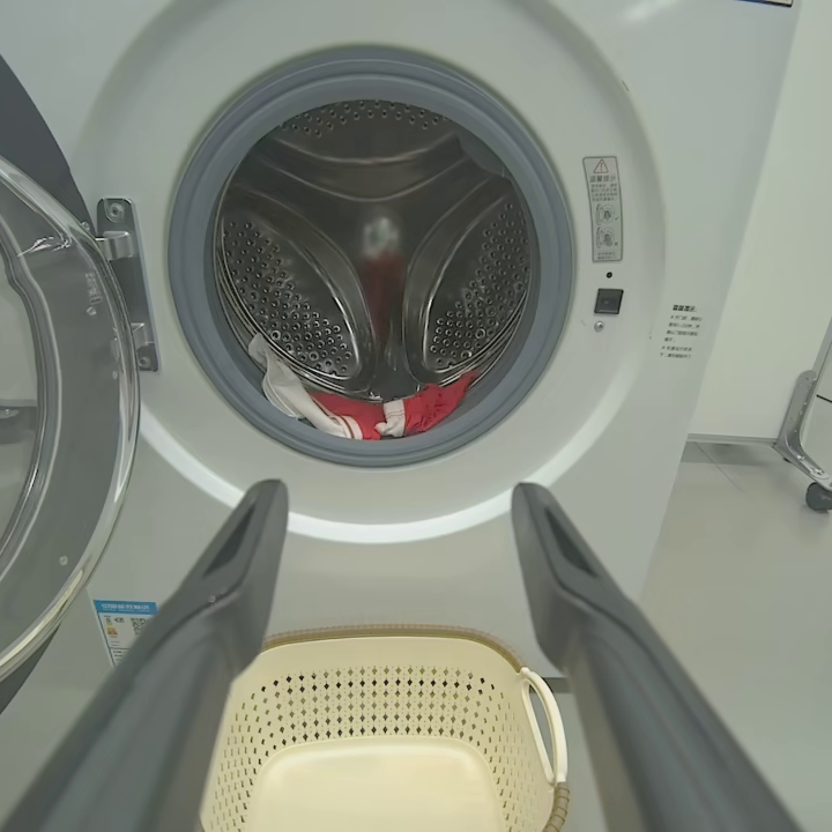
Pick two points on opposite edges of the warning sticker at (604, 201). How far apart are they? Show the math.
Actual size: about 7.8 cm
Endpoints: (600, 157), (610, 262)
Size in pixels = sqrt((610 - 600)^2 + (262 - 157)^2) = 105 px
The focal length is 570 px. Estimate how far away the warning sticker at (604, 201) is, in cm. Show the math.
Depth = focal length * actual size / size in pixels = 570 * 7.8 / 105 = 42.3 cm
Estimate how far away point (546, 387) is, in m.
0.506
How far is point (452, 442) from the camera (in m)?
0.522
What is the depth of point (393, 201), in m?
0.734
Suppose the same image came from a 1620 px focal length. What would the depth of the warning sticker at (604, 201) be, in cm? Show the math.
Depth = focal length * actual size / size in pixels = 1620 * 7.8 / 105 = 120.3 cm
